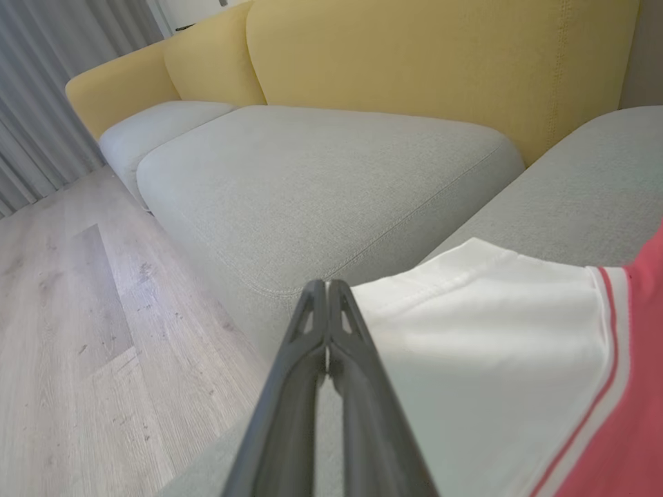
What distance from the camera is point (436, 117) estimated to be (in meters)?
0.759

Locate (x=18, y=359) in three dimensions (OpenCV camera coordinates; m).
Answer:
(-1.027, 0.365, 1.031)

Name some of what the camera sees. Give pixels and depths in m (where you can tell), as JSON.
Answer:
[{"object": "white sleeve", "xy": [491, 324]}, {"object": "wooden floor", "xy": [22, 331], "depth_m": 1.158}, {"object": "yellow backrest", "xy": [435, 56], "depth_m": 0.691}]

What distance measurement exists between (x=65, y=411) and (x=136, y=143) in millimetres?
1049

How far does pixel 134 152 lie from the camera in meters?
1.333

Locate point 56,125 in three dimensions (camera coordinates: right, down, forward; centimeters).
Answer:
(-213.5, -95.6, 254.0)

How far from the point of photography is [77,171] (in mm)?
2713

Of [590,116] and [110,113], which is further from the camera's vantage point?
[110,113]

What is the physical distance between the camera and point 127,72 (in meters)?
2.012

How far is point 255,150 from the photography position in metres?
0.802

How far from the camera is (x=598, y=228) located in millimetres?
315

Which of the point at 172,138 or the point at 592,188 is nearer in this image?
the point at 592,188

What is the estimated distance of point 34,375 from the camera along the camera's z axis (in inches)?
37.33

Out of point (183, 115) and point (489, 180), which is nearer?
point (489, 180)

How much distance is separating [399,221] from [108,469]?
77.1 centimetres

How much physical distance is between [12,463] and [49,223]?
1.766 meters

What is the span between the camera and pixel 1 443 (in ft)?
2.553

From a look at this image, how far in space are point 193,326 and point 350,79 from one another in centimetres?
80.8
